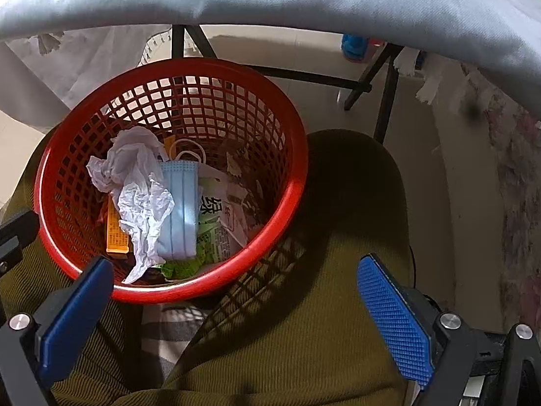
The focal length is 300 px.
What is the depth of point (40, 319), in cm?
6.4
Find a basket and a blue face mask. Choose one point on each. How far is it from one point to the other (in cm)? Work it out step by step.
Basket: at (211, 103), depth: about 27.7 cm
Blue face mask: at (176, 243), depth: about 20.0 cm
Difference across the image: about 11.4 cm
Depth difference = 27.7 - 20.0 = 7.7 cm
Distance = sqrt(difference across the image^2 + depth difference^2) = sqrt(11.4^2 + 7.7^2) = 13.8 cm
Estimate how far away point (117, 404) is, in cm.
13.5
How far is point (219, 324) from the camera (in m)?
0.199
